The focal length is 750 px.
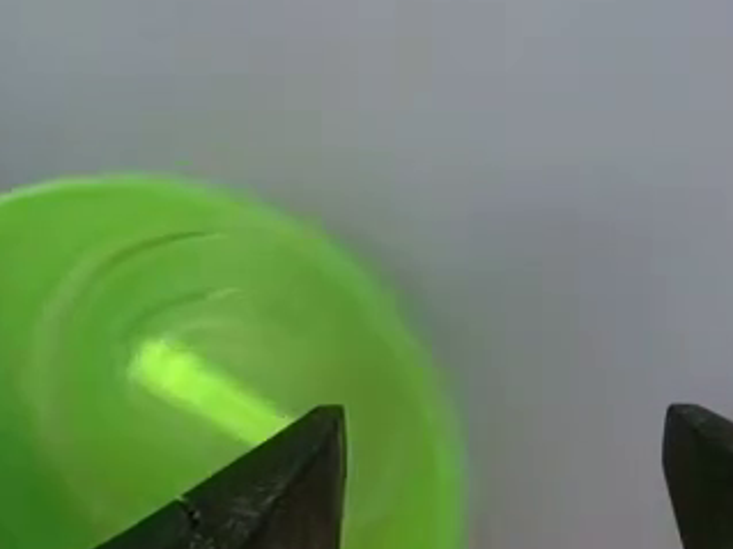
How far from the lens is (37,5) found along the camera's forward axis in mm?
180

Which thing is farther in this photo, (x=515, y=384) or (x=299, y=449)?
(x=515, y=384)

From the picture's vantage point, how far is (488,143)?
0.167 metres

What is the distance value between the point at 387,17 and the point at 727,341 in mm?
108

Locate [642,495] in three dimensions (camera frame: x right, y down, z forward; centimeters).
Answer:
(7.2, 5.7, 18.5)

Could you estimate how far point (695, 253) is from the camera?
16.4 cm

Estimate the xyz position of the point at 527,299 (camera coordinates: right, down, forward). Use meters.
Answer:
(0.039, 0.006, 0.175)

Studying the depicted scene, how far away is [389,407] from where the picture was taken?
0.179 metres

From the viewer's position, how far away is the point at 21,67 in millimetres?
185

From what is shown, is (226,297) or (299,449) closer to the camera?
(299,449)

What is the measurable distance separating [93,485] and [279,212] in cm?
8.6

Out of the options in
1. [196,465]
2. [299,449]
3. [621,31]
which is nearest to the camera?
[299,449]

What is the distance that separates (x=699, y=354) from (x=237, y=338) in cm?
11.2

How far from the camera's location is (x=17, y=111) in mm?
188

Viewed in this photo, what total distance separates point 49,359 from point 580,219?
13.1cm

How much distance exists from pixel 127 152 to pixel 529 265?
0.327 feet

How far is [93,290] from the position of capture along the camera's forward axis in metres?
0.181

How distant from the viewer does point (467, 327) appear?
0.593ft

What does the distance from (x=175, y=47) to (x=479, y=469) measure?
0.127 metres

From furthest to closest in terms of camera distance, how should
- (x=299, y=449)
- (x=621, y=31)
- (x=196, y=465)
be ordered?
(x=196, y=465)
(x=621, y=31)
(x=299, y=449)

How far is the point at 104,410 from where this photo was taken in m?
0.193

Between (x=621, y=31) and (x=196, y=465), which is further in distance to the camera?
(x=196, y=465)

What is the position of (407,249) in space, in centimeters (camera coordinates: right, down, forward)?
(1.0, -0.6, 17.8)
